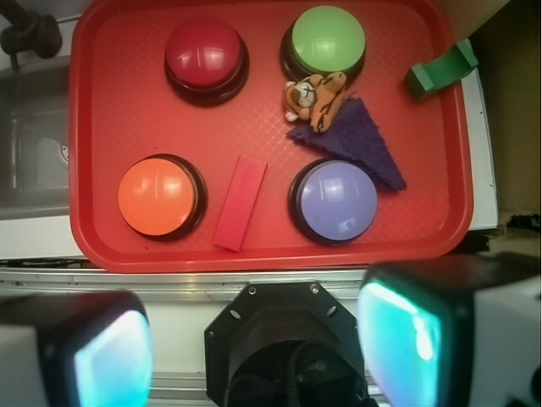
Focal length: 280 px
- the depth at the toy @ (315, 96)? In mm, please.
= 261
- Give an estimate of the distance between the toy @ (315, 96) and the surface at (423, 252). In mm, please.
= 192
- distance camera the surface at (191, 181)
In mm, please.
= 268
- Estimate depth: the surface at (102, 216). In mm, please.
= 293
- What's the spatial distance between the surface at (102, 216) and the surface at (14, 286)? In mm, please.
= 136
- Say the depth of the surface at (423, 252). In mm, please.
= 282
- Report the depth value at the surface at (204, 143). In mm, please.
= 294
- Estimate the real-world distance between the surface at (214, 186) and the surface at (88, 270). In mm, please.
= 162
